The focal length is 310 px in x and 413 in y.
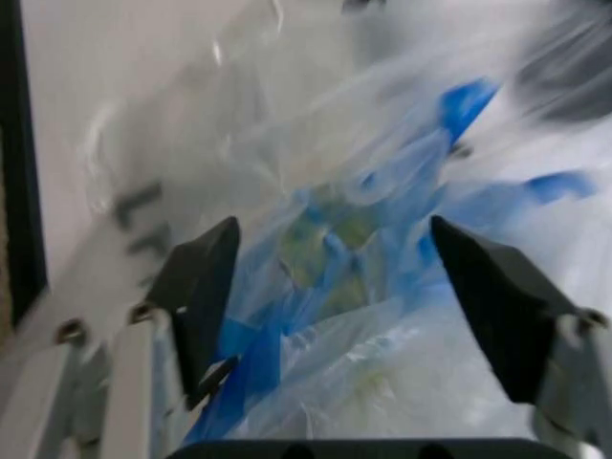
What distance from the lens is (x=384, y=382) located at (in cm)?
17.7

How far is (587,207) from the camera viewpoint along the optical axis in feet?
0.544

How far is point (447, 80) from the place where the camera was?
0.207 metres

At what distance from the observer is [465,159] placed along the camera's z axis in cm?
19.6

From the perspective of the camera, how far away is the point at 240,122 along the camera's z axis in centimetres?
24.9

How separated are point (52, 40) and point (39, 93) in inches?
2.12

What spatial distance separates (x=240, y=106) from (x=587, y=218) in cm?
23.2

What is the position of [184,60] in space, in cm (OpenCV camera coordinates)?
(-12.2, -13.1, 31.4)

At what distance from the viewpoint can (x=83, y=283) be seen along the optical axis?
31.8 centimetres

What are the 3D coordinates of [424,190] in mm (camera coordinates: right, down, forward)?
(77, -20, 197)

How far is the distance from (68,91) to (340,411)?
41.5 cm

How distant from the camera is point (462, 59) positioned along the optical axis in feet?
0.672

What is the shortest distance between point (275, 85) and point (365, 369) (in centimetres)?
16.9

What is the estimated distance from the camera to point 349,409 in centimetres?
17.9

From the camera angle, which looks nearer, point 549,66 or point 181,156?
point 549,66

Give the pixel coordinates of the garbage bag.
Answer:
[382, 269]

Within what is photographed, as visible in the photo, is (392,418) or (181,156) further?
(181,156)
